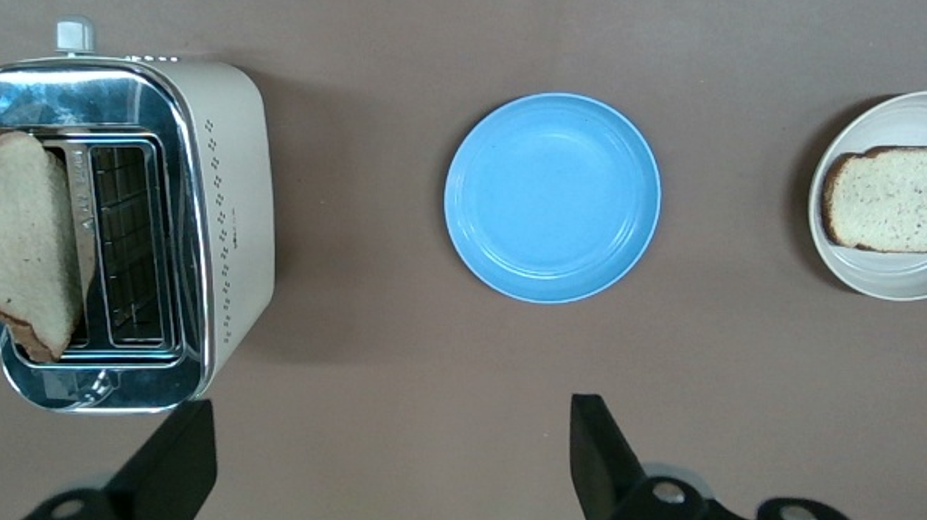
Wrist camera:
* **hand lateral shift for the plate located at (x=552, y=191) (meters; use signs: + is right):** +0.120
* **the bread slice located at (x=3, y=230) alignment move from the gripper's centerline (meters; positive means right and down):** [-0.247, -0.017]
* **required lateral move for the toaster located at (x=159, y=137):** left
